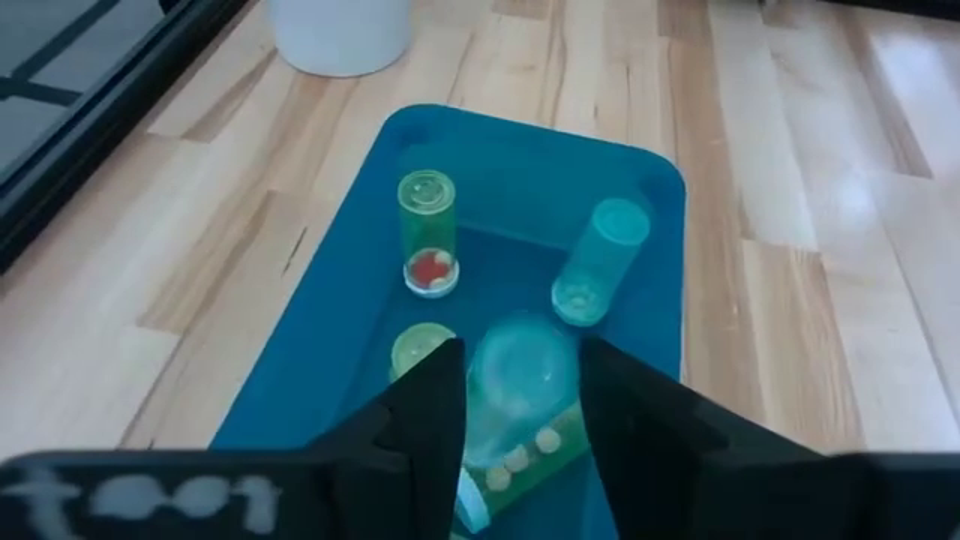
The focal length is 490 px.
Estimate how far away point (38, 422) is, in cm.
19.2
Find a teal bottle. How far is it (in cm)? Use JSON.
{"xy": [599, 263], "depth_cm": 19.6}
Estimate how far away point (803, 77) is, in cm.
36.2
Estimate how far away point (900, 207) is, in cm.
29.1
